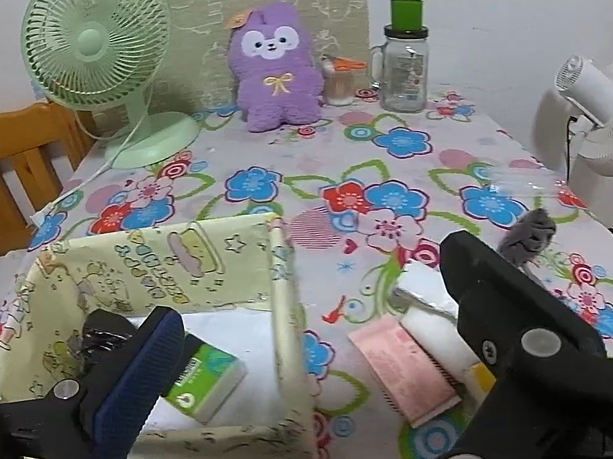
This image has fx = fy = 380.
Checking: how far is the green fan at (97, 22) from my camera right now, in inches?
Approx. 13.9in.
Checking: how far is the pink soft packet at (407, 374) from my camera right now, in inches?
Approx. 9.5in.
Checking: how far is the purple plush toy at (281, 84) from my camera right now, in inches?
Approx. 21.6in.
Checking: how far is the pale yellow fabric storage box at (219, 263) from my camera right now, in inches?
Approx. 10.2in.
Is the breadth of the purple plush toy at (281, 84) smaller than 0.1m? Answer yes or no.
No.
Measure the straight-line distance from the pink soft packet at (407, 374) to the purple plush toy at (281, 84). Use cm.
Approx. 45.0cm.
